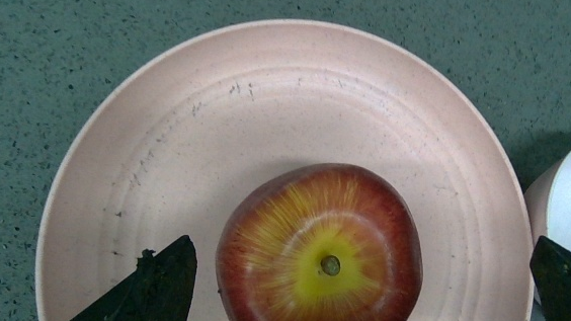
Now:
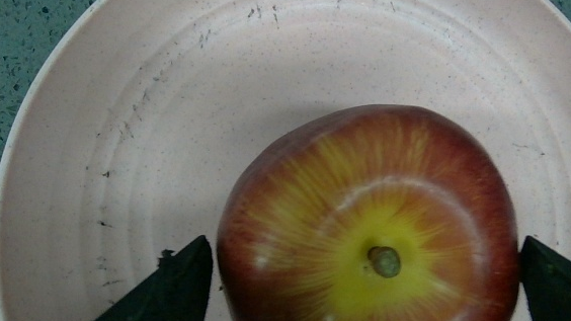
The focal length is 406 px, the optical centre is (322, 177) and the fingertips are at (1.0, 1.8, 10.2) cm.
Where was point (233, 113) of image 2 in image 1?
[218, 166]
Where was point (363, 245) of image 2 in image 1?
[317, 254]
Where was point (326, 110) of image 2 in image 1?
[290, 163]
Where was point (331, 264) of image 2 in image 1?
[296, 267]
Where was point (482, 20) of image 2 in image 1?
[407, 94]
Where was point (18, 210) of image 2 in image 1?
[55, 242]
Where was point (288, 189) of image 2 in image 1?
[268, 219]
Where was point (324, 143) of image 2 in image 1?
[291, 189]
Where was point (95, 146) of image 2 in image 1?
[111, 192]
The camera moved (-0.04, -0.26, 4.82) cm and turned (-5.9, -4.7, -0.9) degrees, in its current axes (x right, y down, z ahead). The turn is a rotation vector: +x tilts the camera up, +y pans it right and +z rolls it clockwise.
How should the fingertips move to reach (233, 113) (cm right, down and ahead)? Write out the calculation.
Match in image 1: (218, 166)
Lens distortion: small
Without the rotation = (218, 166) rotated by (5.9, 4.7, 0.9) degrees = (253, 123)
Disparity in x = 253 - 233 = 20 px
Pixels from centre = 253 - 322 = -69 px
Depth = (focal length * move right - pixels from centre * move ahead) / disparity = (406 * (-0.04) - (-69) * 4.82) / 20 = (-16.24 - (-332.58)) / 20 = 316.34 / 20 = 15.8 cm
Right of the camera = (x - centre x) * depth / focal length = (233 - 322) * 15.8 / 406 = -3.5 cm
Down from the camera = (y - centre y) * depth / focal length = (113 - 177) * 15.8 / 406 = -2.5 cm
Offset = (right, down, depth) - fingertips = (-3.5, -2.5, 15.8) - (1.0, 1.8, 10.2) = (-4.5, -4.3, 5.6) cm
Between the fingers? no
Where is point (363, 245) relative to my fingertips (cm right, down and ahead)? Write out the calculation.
Match in image 1: (317, 254)
Lens distortion: small
Without the rotation = (317, 254) rotated by (5.9, 4.7, 0.9) degrees = (349, 212)
Disparity in y = 212 - 245 = -33 px
Pixels from centre = 212 - 177 = 35 px
Depth = (focal length * move down - pixels from centre * move ahead) / disparity = (406 * (-0.26) - 35 * 4.82) / (-33) = (-105.56 - 168.7) / (-33) = -274.26 / (-33) = 8.3 cm
Right of the camera = (x - centre x) * depth / focal length = (363 - 322) * 8.3 / 406 = 0.8 cm
Down from the camera = (y - centre y) * depth / focal length = (245 - 177) * 8.3 / 406 = 1.4 cm
Offset = (right, down, depth) - fingertips = (0.8, 1.4, 8.3) - (1.0, 1.8, 10.2) = (-0.2, -0.4, -1.9) cm
Between the fingers? maybe
